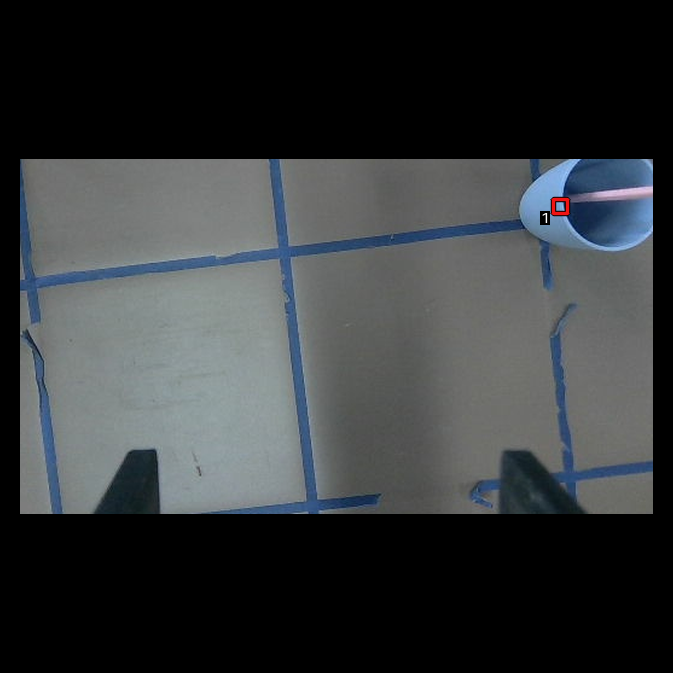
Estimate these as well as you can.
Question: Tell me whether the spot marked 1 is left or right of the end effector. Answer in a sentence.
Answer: I'm going with right.

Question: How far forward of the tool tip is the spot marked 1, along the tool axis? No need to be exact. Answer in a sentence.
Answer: The spot marked 1 is 11 inches ahead.

